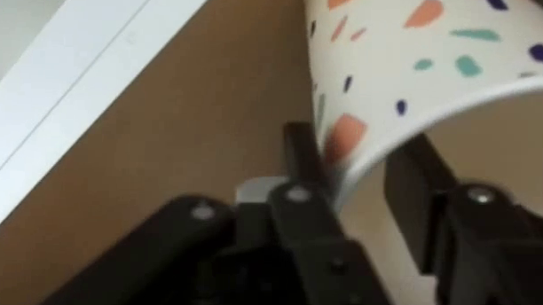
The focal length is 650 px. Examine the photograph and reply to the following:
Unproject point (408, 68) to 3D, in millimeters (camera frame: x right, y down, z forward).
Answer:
(32, -20, 155)

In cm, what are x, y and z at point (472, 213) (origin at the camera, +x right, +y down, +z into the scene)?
(3.8, 1.1, 12.9)

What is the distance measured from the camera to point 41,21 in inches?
30.47

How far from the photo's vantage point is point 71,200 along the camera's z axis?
0.285m

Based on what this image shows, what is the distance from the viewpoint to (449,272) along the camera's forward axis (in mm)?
140

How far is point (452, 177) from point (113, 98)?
0.140 m

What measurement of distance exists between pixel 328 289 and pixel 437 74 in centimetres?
7.2

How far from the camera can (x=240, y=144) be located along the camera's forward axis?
1.096ft

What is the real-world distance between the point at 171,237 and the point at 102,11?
6.06 inches

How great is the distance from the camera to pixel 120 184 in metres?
0.299

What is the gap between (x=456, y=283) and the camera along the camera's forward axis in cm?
13.4

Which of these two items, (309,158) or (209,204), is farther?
(309,158)

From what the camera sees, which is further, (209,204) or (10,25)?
(10,25)

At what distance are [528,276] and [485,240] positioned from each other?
0.018m

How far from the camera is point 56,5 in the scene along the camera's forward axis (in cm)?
76.1

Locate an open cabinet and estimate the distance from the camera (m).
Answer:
[194, 107], 0.279 m

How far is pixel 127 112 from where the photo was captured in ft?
0.828

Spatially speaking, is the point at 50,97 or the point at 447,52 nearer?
the point at 447,52
